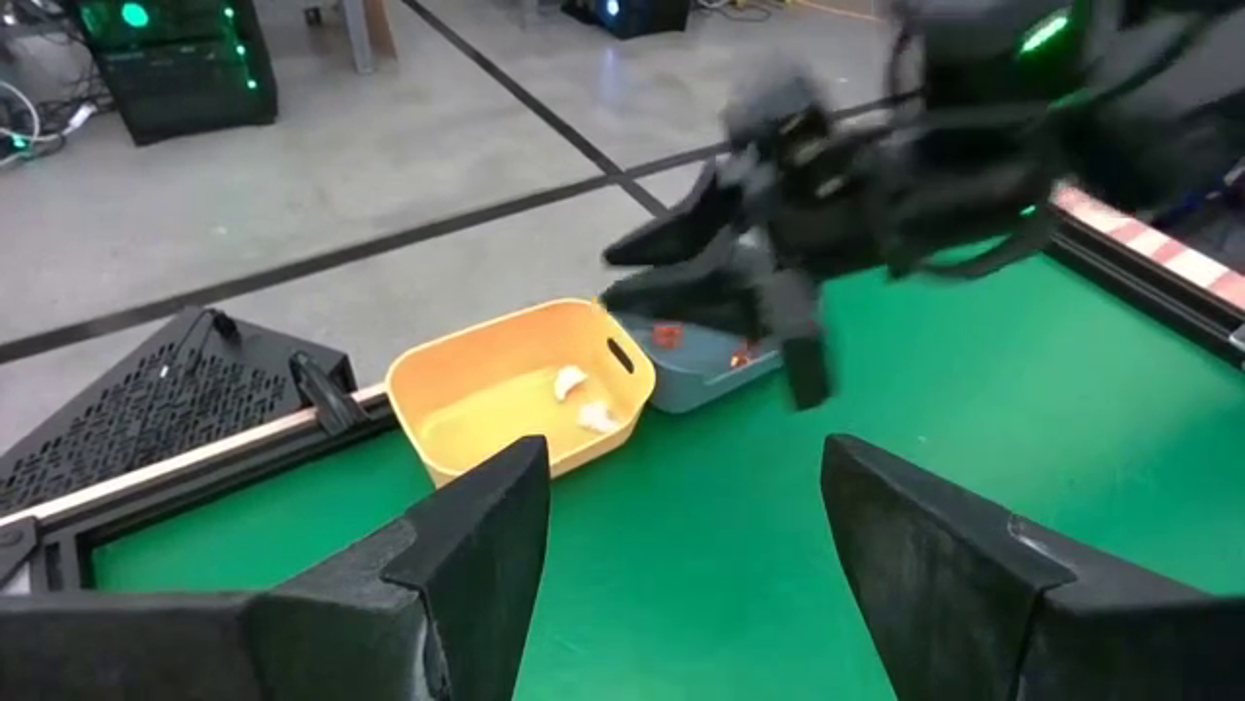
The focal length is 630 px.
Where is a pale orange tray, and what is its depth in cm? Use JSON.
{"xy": [469, 380], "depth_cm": 43.3}
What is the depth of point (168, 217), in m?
1.832
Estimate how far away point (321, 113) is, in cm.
232.9
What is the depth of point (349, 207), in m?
1.948
